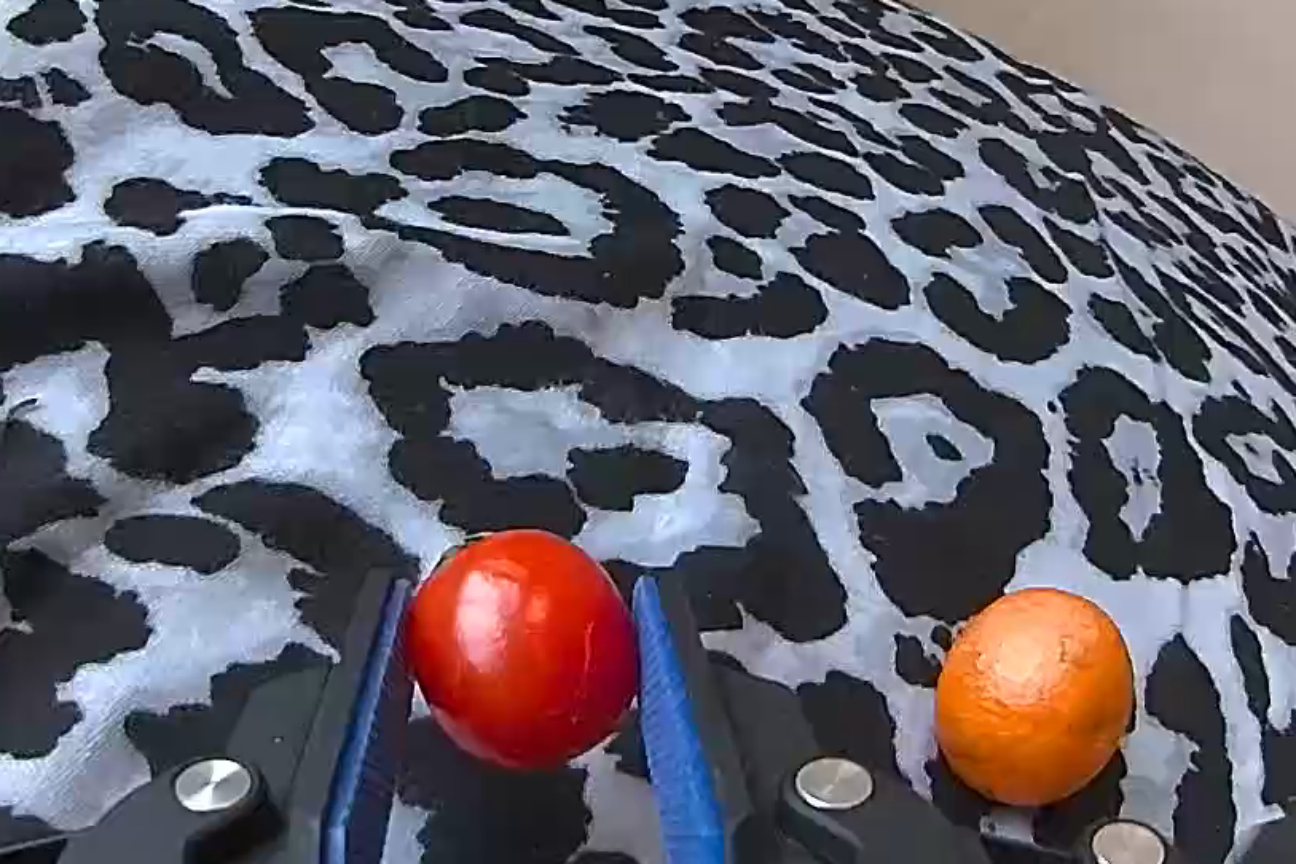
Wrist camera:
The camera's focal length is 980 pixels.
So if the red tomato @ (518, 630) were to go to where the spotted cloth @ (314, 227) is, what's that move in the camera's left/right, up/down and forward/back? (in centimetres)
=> 4.1cm left / 5.7cm up / 8.1cm forward.
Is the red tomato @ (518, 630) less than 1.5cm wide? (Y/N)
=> N.
